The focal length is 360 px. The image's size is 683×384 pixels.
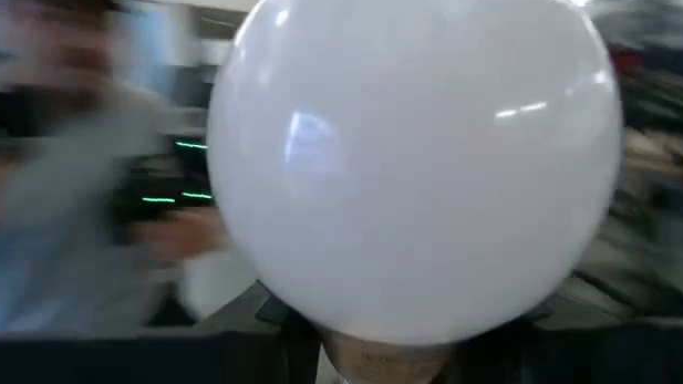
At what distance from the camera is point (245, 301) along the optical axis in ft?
0.219

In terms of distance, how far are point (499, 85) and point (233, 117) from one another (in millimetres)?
41

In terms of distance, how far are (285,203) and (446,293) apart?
2.9cm

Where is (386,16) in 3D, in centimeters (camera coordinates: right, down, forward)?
(0.7, -2.6, 5.2)

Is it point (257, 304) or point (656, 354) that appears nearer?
point (656, 354)

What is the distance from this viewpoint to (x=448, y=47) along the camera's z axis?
51 mm

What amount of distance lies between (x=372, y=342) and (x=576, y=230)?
0.039 m

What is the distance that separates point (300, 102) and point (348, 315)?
0.117ft

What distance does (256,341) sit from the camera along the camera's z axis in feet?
0.166

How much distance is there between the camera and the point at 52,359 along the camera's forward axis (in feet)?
0.116

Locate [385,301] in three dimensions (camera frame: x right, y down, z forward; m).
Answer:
(0.007, 0.018, 0.058)

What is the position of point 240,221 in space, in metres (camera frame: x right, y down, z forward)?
(-0.018, 0.005, 0.062)

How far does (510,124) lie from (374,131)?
0.064ft

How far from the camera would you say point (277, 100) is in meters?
0.055

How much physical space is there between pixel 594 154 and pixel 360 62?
38 mm

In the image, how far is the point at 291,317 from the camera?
66mm

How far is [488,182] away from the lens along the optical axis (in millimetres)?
52

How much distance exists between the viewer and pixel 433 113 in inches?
2.02

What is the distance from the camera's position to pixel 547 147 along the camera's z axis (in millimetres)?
52

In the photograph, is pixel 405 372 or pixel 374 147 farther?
pixel 405 372
